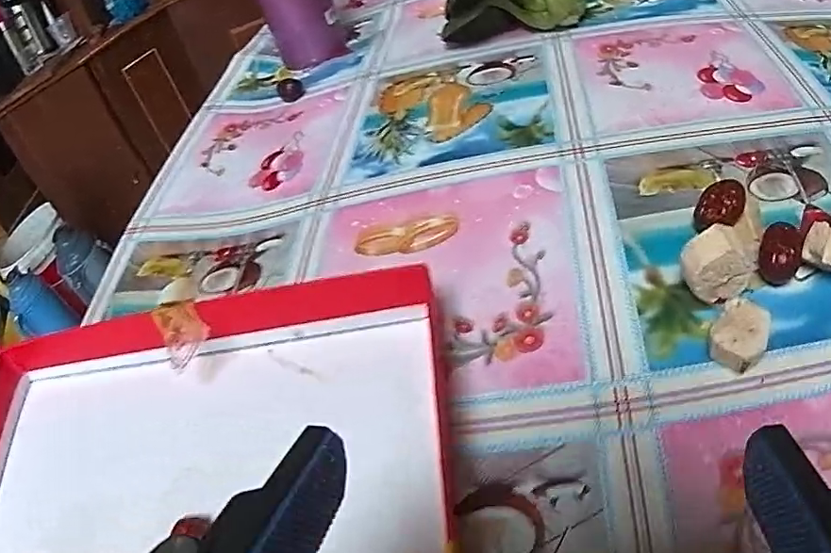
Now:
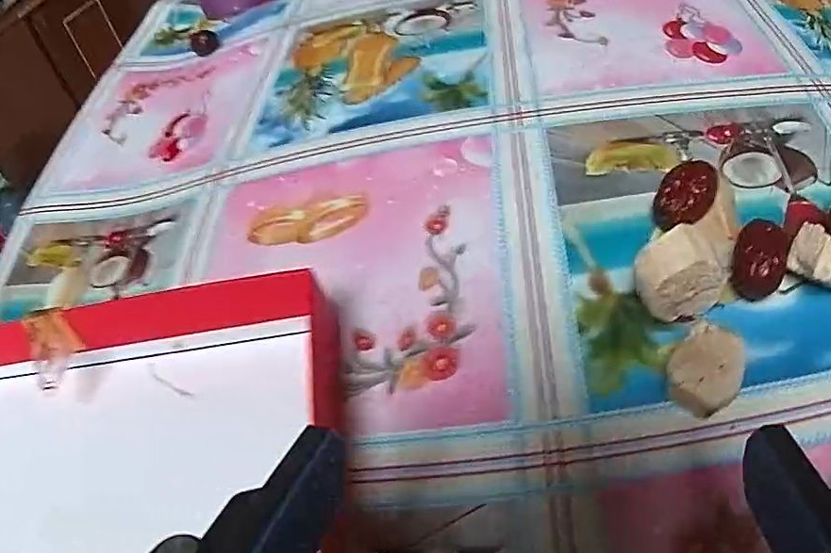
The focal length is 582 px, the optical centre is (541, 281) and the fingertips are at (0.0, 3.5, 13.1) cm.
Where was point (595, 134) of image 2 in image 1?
[645, 163]
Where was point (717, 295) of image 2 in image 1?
[746, 280]
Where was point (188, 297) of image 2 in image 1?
[317, 289]
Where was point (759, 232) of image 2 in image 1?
[778, 231]
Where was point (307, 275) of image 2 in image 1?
[423, 270]
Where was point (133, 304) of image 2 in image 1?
[262, 297]
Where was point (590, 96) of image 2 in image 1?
[638, 133]
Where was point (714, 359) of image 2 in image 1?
[745, 324]
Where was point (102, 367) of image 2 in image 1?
[223, 355]
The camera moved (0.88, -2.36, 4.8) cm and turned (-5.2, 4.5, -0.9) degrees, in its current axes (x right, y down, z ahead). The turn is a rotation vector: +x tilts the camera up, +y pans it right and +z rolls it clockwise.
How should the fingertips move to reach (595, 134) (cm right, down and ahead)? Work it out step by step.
Match in image 1: (645, 163)
Lens distortion: small
Corrected for the turn = (645, 163) rotated by (5.2, -4.5, 0.9) degrees = (602, 110)
Parallax in y = 110 - 134 = -24 px
Pixels from centre = 110 - 281 = -171 px
Depth = (focal length * move down - pixels from centre * move ahead) / parallax = (582 * (-2.36) - (-171) * 4.8) / (-24) = (-1373.52 - (-820.8)) / (-24) = -552.72 / (-24) = 23.0 cm
Right of the camera = (x - centre x) * depth / focal length = (595 - 541) * 23.0 / 582 = 2.1 cm
Down from the camera = (y - centre y) * depth / focal length = (134 - 281) * 23.0 / 582 = -5.8 cm
From the fingertips = (right, down, depth) - fingertips = (2.1, -5.8, 23.0) - (0.0, 3.5, 13.1) = (2.1, -9.3, 9.9) cm
Between the fingers? no
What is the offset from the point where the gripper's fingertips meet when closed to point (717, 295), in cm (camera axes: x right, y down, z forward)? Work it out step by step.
Match in image 1: (746, 280)
Lens distortion: small
Corrected for the turn = (746, 280) rotated by (5.2, -4.5, 0.9) degrees = (697, 230)
Parallax in y = 230 - 295 = -65 px
Pixels from centre = 230 - 281 = -51 px
Depth = (focal length * move down - pixels from centre * move ahead) / parallax = (582 * (-2.36) - (-51) * 4.8) / (-65) = (-1373.52 - (-244.8)) / (-65) = -1128.72 / (-65) = 17.4 cm
Right of the camera ≈ 5.5 cm
Down from the camera ≈ 0.4 cm
From the fingertips = (right, down, depth) - fingertips = (5.5, 0.4, 17.4) - (0.0, 3.5, 13.1) = (5.5, -3.1, 4.3) cm
Between the fingers? no
